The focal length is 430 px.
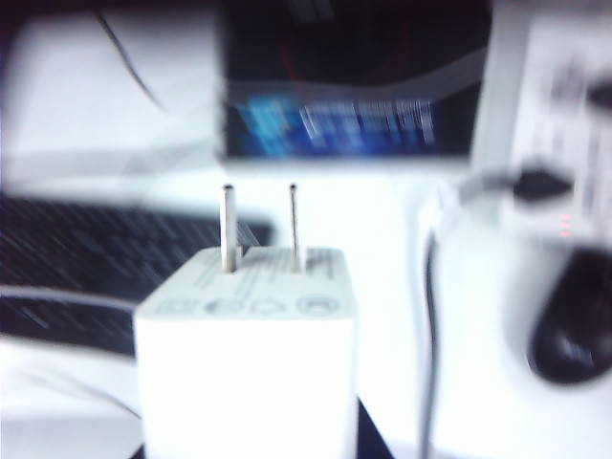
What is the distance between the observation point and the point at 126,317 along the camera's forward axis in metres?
0.396

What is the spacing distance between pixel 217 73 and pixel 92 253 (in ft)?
0.719

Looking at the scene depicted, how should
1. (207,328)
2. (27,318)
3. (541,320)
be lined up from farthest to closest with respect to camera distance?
(27,318) → (541,320) → (207,328)

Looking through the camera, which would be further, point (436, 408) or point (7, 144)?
point (7, 144)

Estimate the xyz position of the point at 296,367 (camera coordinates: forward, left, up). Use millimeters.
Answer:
(70, 2, -23)

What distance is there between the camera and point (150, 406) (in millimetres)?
72

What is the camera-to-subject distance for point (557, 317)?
1.004ft

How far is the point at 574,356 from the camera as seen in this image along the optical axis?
0.301 metres

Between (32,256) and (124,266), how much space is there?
104mm

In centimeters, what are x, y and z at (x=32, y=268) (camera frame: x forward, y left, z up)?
(42.8, 27.3, -3.9)

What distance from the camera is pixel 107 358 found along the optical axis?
16.10 inches

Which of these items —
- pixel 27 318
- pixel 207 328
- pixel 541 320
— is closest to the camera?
pixel 207 328

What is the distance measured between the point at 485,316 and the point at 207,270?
308 millimetres

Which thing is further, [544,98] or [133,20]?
[133,20]

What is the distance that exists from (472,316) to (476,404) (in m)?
0.067

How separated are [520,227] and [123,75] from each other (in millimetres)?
428

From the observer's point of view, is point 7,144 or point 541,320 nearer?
point 541,320

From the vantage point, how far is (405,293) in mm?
365

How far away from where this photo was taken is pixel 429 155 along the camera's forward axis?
38.4 cm

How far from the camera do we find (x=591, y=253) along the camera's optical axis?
1.068 feet

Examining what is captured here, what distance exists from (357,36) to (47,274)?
377 millimetres

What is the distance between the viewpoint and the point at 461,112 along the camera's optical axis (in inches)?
15.14

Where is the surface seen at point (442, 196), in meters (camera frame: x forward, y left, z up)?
(0.376, -0.113, 0.027)
